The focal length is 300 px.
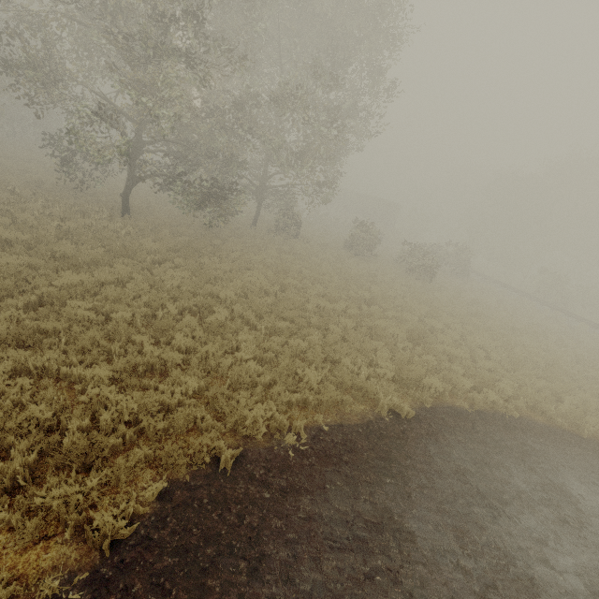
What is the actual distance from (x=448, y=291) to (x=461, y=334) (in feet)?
29.9

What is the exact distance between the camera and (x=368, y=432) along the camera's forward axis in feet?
23.4

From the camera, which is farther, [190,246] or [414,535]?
[190,246]

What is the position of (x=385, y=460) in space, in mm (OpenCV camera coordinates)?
(1871, 3507, 6543)

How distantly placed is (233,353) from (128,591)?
17.5ft

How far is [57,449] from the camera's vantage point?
4797 mm

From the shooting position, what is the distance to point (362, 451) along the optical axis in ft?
21.6

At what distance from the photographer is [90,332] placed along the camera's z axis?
674 centimetres

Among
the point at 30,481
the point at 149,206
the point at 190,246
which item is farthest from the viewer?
the point at 149,206

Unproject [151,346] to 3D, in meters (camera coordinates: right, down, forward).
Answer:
(-3.44, 1.10, 6.95)

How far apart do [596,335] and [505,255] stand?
64.2ft

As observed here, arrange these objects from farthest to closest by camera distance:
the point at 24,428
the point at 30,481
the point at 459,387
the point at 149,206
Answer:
the point at 149,206
the point at 459,387
the point at 24,428
the point at 30,481

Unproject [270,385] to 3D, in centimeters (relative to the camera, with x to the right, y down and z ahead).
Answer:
(-75, 219, 765)

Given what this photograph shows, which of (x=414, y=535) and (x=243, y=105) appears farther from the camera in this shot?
(x=243, y=105)

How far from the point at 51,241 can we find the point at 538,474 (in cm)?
1701

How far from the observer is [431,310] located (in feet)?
51.1

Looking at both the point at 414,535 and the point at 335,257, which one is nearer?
the point at 414,535

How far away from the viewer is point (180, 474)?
16.4ft

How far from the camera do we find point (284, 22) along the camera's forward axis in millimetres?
16203

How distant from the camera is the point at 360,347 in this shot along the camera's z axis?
10.1 meters

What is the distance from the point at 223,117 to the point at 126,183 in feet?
21.2
